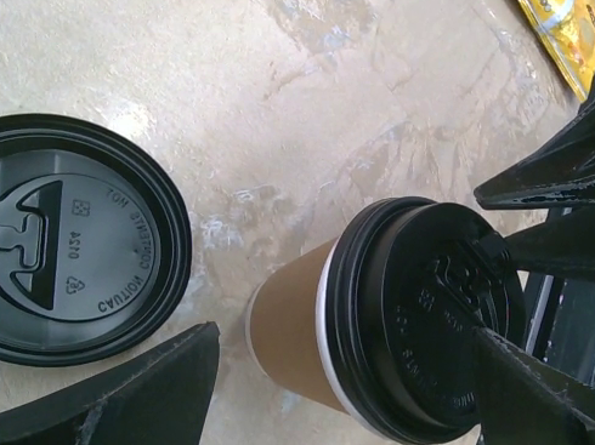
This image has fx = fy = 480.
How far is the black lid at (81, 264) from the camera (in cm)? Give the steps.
Real span: about 9.0 cm
Endpoints: (81, 121), (81, 361)
Span in the image = 361 - 121 = 240 px
Distance = focal length * real span / span in the image = 480 * 9.0 / 240 = 18.0 cm
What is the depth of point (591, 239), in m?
0.183
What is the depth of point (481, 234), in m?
0.173
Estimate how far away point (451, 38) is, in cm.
36.1
